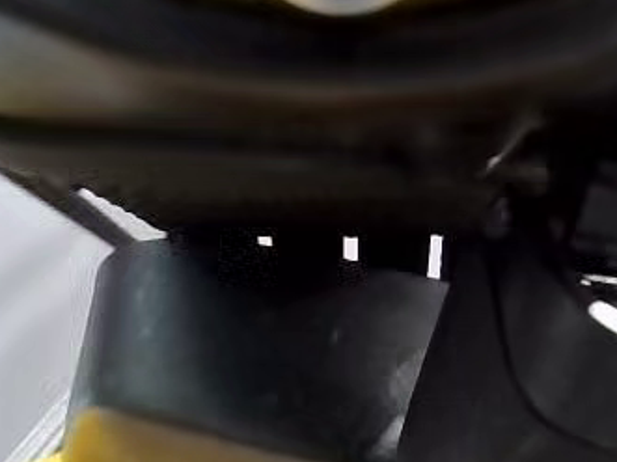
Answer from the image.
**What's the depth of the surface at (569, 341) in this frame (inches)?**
~2 in

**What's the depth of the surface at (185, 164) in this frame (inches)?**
~3 in

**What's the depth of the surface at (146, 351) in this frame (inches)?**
~4 in

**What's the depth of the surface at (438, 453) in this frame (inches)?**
~3 in

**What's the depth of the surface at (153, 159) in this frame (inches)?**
~3 in

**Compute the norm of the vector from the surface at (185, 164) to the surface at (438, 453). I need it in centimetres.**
~5 cm

